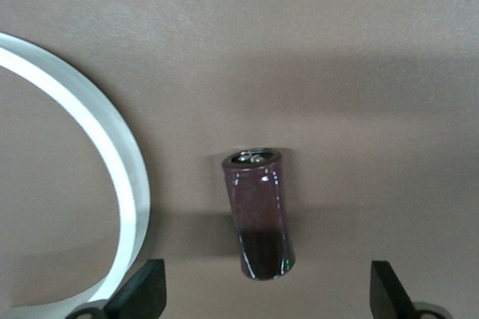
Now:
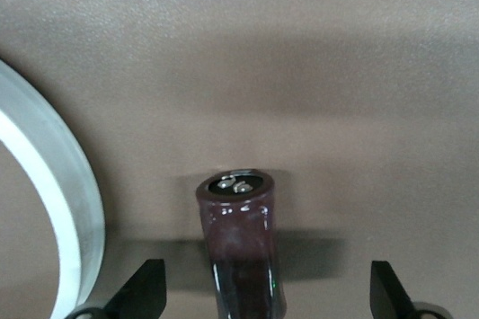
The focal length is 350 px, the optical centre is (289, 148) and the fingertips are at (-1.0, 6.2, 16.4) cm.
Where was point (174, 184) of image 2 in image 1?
[204, 162]
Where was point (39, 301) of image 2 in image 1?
[99, 263]
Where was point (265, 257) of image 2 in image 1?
[276, 213]
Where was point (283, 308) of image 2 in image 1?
[292, 257]
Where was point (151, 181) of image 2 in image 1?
[185, 159]
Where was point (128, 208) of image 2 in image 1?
[168, 183]
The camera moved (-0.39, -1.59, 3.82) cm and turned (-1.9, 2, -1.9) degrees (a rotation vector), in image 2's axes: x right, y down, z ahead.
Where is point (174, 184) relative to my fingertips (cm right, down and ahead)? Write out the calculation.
In image 1: (204, 162)
Lens distortion: small
With the camera's turn undone = (204, 162) rotated by (1.9, -2, 1.9) degrees = (191, 147)
Parallax in y = 147 - 184 = -37 px
Pixels from centre = 147 - 148 = -1 px
Depth = (focal length · move down - pixels from centre · move ahead) / parallax = (350 · (-1.59) - (-1) · 3.82) / (-37) = (-556.5 - (-3.82)) / (-37) = -552.68 / (-37) = 14.9 cm
Right of the camera = (x - centre x) · depth / focal length = (174 - 289) · 14.9 / 350 = -4.9 cm
Down from the camera = (y - centre y) · depth / focal length = (184 - 148) · 14.9 / 350 = 1.5 cm
Offset = (right, down, depth) - fingertips = (-4.9, 1.5, 14.9) - (-1.0, 6.2, 16.4) = (-3.9, -4.7, -1.5) cm
Would closing now pinch that exact spot? no
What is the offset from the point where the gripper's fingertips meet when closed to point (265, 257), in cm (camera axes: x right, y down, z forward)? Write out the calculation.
In image 1: (276, 213)
Lens distortion: small
With the camera's turn undone = (276, 213) rotated by (1.9, -2, 1.9) degrees = (262, 201)
Parallax in y = 201 - 257 = -56 px
Pixels from centre = 201 - 148 = 53 px
Depth = (focal length · move down - pixels from centre · move ahead) / parallax = (350 · (-1.59) - 53 · 3.82) / (-56) = (-556.5 - 202.46) / (-56) = -758.96 / (-56) = 13.6 cm
Right of the camera = (x - centre x) · depth / focal length = (265 - 289) · 13.6 / 350 = -0.9 cm
Down from the camera = (y - centre y) · depth / focal length = (257 - 148) · 13.6 / 350 = 4.2 cm
Offset = (right, down, depth) - fingertips = (-0.9, 4.2, 13.6) - (-1.0, 6.2, 16.4) = (0.1, -2.0, -2.8) cm
Would closing now pinch that exact spot? no
